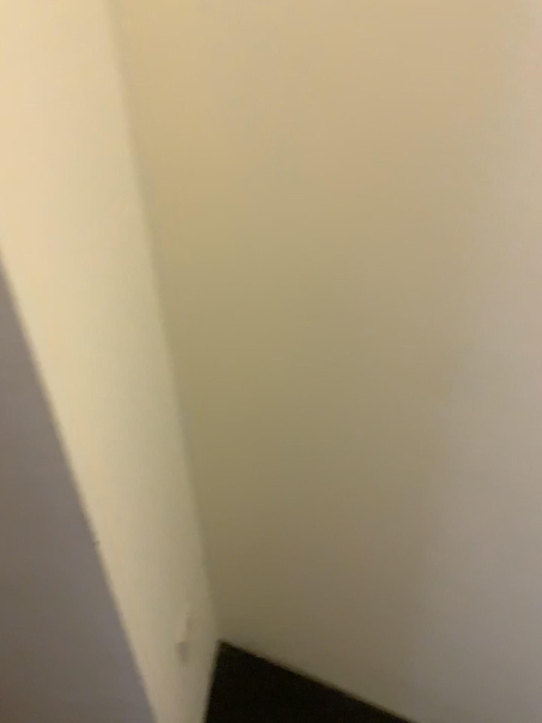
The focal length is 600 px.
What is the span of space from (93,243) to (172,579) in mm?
696

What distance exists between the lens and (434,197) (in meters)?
0.69

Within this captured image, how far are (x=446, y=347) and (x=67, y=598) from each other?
60 cm

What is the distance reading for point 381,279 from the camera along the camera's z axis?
78 cm

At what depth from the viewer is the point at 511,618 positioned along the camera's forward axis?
102 centimetres

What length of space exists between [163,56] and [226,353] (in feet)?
1.44

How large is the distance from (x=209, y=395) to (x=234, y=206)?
1.20 ft

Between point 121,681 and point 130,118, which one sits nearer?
point 130,118

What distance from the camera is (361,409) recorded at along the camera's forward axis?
91cm

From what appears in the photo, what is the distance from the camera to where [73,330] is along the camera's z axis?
0.65 meters

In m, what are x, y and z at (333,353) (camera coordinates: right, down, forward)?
(0.09, 0.00, 0.87)

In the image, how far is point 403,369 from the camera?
838 millimetres

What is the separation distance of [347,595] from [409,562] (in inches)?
8.0

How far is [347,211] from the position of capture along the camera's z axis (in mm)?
749

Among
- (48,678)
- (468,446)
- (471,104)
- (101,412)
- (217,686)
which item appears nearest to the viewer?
(471,104)

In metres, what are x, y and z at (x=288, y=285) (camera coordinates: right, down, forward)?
(0.03, -0.10, 0.85)

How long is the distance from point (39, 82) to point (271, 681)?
138cm

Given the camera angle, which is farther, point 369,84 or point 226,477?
point 226,477

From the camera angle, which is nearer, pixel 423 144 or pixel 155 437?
pixel 423 144

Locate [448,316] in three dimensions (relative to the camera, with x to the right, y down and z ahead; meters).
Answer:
(0.23, -0.05, 0.76)

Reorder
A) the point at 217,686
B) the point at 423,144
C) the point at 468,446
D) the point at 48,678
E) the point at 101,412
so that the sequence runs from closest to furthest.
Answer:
the point at 423,144 → the point at 101,412 → the point at 468,446 → the point at 48,678 → the point at 217,686

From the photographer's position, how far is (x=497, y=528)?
92 centimetres

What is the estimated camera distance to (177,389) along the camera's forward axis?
1072 millimetres
